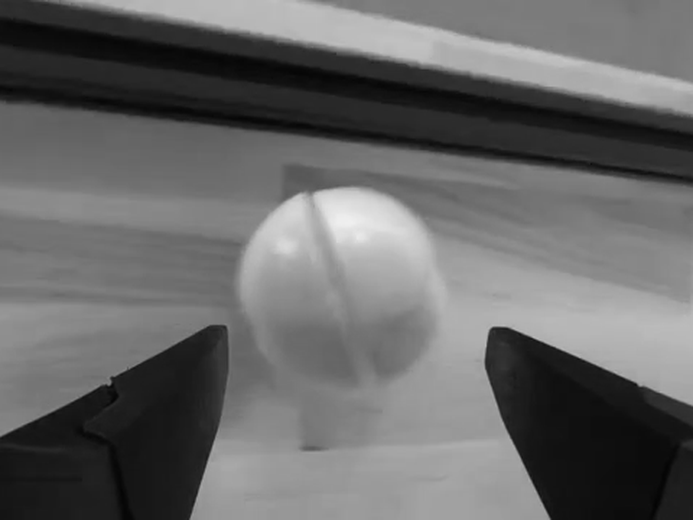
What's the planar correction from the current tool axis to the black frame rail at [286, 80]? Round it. left 2 centimetres, up 6 centimetres
